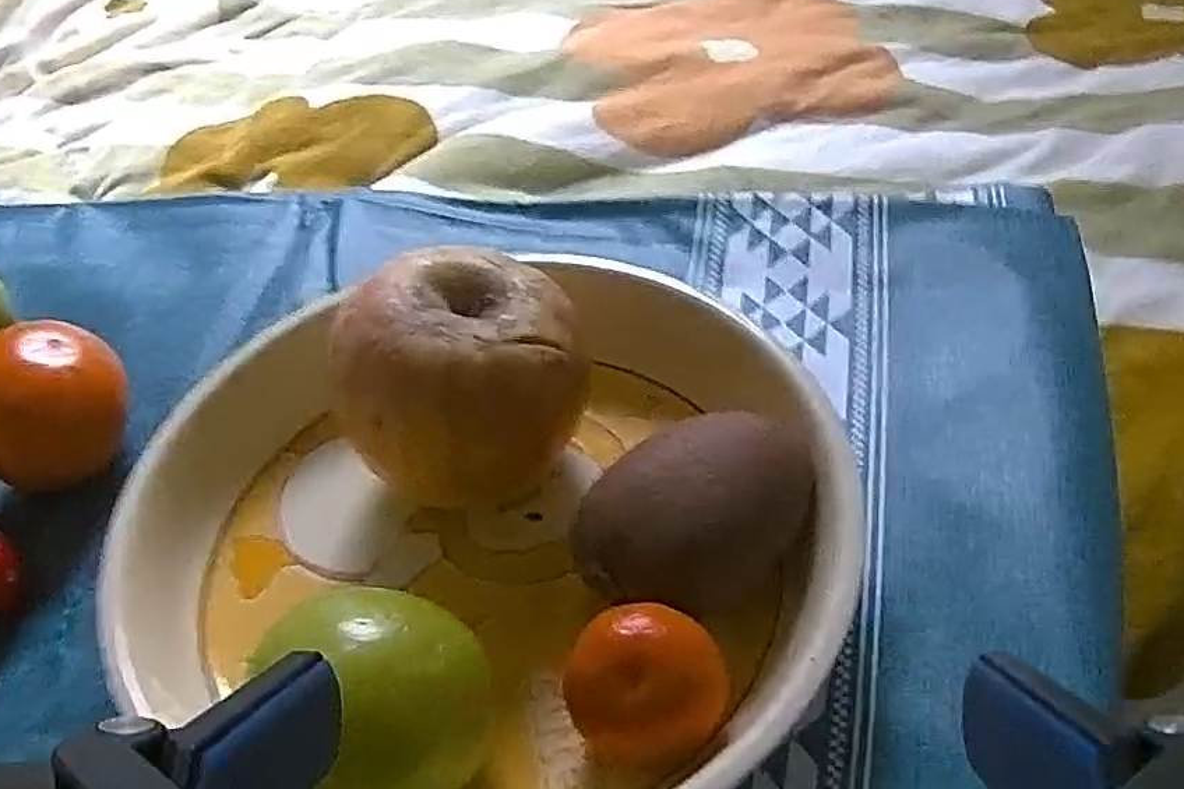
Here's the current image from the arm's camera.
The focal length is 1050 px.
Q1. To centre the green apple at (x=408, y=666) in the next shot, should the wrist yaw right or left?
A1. left

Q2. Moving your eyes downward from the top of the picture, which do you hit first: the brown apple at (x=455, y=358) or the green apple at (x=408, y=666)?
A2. the brown apple

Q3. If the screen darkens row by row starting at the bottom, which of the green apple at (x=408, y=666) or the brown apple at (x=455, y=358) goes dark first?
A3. the green apple

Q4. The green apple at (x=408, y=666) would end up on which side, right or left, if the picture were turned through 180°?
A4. right

